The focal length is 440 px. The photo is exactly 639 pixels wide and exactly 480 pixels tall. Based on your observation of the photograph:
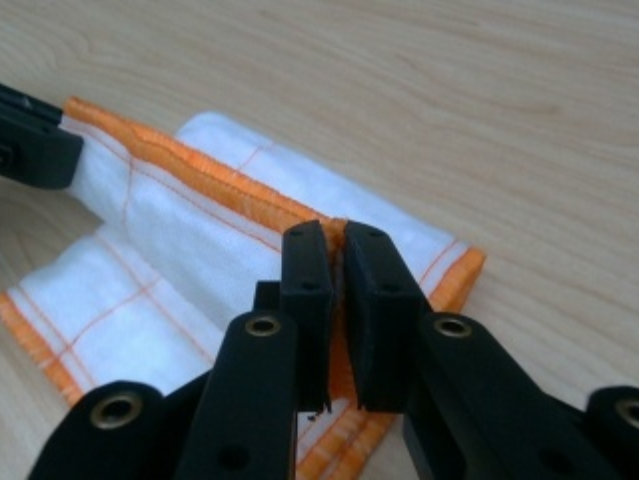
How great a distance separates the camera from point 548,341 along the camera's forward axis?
158 millimetres

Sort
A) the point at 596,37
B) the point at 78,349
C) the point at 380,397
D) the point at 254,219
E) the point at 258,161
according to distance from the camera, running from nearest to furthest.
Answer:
the point at 380,397
the point at 254,219
the point at 78,349
the point at 258,161
the point at 596,37

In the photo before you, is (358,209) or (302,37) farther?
(302,37)

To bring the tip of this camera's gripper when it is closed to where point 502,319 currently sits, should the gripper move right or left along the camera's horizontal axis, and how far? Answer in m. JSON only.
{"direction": "right", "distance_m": 0.066}

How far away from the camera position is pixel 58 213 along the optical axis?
0.685ft

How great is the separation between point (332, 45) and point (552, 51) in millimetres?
131

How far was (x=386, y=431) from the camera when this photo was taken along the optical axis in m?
0.140

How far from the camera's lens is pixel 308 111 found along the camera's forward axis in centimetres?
24.5

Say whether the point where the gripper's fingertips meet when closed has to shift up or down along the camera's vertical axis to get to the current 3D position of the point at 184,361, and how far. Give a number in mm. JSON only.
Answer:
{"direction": "down", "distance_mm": 33}

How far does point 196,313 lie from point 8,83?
0.260 meters

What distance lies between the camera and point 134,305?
0.515 feet

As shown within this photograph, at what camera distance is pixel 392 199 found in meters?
0.201

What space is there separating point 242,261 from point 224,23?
0.906 ft

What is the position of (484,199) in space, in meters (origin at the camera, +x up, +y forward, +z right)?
(0.018, 0.198, 0.073)

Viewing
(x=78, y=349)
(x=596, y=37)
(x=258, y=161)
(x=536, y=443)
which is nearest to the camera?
(x=536, y=443)

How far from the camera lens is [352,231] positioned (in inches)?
3.90

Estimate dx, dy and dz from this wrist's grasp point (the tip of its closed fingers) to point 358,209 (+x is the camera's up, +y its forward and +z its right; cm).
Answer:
(1.8, 5.5, 1.4)

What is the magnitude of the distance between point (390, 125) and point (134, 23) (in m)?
0.231

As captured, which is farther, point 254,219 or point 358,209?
point 358,209

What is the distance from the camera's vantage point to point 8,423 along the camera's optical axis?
0.147 metres

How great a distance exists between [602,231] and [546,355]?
64 millimetres

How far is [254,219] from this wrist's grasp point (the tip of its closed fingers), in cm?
2.3

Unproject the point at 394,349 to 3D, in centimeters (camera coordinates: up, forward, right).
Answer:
(-1.9, 7.5, 1.3)

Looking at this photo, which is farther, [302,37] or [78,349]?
[302,37]

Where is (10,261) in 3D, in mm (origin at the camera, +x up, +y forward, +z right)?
(-10, 192, -144)

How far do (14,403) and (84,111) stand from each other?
0.362ft

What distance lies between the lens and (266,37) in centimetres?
29.8
